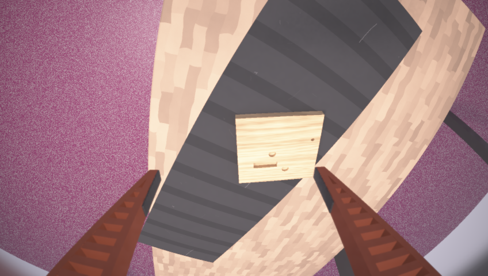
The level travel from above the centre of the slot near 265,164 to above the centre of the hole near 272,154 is 2 cm.
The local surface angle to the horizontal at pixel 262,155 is 0 degrees.
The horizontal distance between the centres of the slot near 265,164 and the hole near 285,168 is 3 cm.
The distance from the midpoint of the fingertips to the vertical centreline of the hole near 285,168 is 19 cm.
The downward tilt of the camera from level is 55 degrees.
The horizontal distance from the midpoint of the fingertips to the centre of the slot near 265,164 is 16 cm.
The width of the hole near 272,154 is 1 cm.
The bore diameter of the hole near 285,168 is 1 cm.
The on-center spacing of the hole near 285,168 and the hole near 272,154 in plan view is 4 cm.
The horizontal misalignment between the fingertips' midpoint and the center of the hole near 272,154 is 15 cm.
